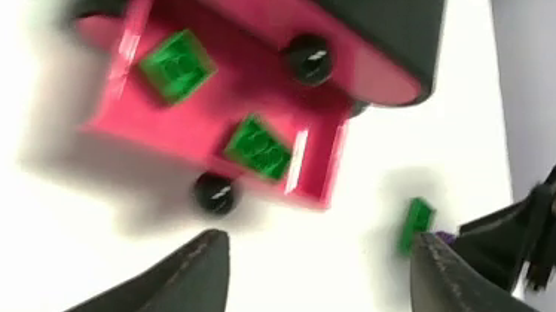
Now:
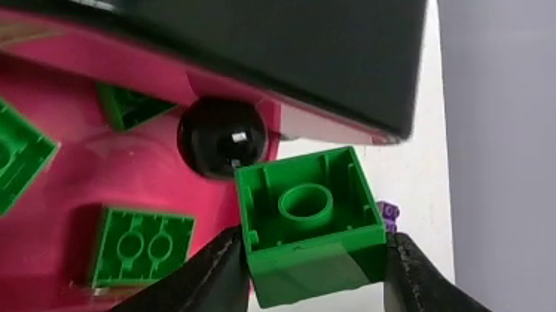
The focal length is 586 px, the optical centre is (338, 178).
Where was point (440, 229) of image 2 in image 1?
hidden
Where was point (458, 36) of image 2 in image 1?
[518, 113]
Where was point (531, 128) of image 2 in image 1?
out of view
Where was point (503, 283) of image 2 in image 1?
out of view
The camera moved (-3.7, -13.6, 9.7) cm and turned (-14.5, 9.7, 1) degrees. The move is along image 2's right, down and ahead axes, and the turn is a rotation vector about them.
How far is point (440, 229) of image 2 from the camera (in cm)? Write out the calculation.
Match in image 1: hidden, so can't triangulate
Estimated depth: about 72.3 cm
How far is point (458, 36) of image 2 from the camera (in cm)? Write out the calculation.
Match in image 1: (518, 113)
Lens distortion: small
Corrected for the turn = (518, 113) rotated by (14.5, -9.7, -1) degrees = (419, -42)
Shift in y = -42 - 36 = -78 px
Pixels from centre = -42 - 178 = -220 px
Depth = (focal length * move down - pixels from centre * move ahead) / shift = (586 * (-13.6) - (-220) * 9.7) / (-78) = (-7969.6 - (-2134)) / (-78) = -5835.6 / (-78) = 74.8 cm
